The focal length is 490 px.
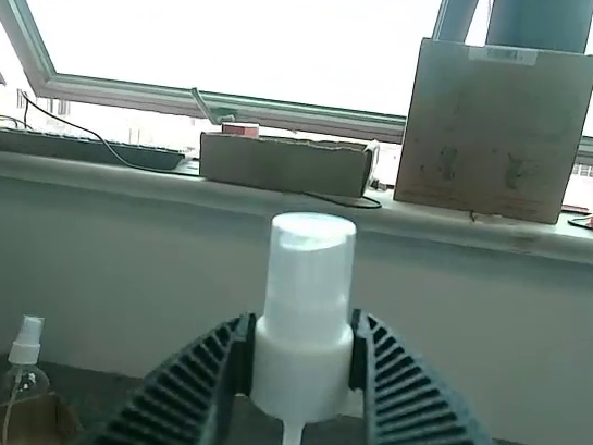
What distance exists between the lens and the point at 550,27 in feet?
1.880

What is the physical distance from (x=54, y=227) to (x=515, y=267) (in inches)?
20.83

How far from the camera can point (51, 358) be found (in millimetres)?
628

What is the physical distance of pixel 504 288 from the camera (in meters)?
0.533

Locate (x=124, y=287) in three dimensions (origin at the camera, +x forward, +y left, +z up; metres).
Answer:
(0.596, 0.209, -0.080)

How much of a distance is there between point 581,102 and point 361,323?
48.0 cm

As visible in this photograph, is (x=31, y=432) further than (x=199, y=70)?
No

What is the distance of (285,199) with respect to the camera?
507 millimetres

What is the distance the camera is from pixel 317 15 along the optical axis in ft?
2.779

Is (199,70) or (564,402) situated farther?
(199,70)

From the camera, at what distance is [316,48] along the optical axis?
88.5 centimetres

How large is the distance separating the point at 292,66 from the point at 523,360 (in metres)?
0.633

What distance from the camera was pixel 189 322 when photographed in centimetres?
59.3

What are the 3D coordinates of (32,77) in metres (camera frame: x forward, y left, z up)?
(1.033, 0.552, 0.302)

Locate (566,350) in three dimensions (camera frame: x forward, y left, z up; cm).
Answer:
(53.9, -29.6, -14.1)

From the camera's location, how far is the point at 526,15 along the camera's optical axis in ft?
1.899

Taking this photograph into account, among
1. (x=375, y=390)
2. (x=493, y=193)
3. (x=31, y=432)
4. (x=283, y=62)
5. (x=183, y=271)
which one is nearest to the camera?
(x=375, y=390)

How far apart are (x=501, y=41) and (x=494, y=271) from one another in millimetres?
277

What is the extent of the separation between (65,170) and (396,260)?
1.233 feet

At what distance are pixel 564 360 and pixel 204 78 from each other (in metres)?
0.774

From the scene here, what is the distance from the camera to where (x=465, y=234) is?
50.0 centimetres

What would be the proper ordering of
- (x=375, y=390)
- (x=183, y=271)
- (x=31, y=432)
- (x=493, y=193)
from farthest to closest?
(x=183, y=271) > (x=493, y=193) > (x=31, y=432) > (x=375, y=390)

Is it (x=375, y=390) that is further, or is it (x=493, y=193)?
(x=493, y=193)
